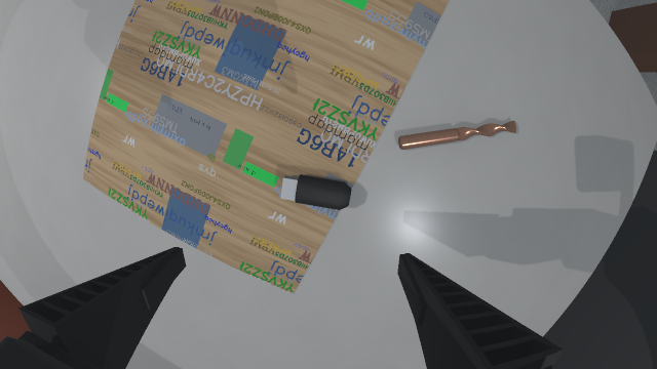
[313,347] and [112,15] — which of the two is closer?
[112,15]

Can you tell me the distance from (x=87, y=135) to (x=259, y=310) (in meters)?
0.256

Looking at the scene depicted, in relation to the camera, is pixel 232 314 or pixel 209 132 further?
pixel 232 314

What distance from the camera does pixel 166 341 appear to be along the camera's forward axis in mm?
291

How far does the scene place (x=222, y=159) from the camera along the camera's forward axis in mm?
228

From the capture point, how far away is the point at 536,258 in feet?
0.839

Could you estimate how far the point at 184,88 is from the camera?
0.696 feet

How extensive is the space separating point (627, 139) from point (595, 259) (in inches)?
6.42

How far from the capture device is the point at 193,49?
204 mm

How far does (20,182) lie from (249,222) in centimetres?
36.2

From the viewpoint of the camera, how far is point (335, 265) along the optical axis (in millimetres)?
255

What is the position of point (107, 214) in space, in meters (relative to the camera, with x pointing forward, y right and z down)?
(0.245, -0.236, 0.032)

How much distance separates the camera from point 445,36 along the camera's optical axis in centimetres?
20.1

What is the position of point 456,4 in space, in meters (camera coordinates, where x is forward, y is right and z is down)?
(0.192, 0.107, -0.150)

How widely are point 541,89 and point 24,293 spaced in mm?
827

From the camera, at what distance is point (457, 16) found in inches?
7.69

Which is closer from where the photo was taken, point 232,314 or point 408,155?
point 408,155
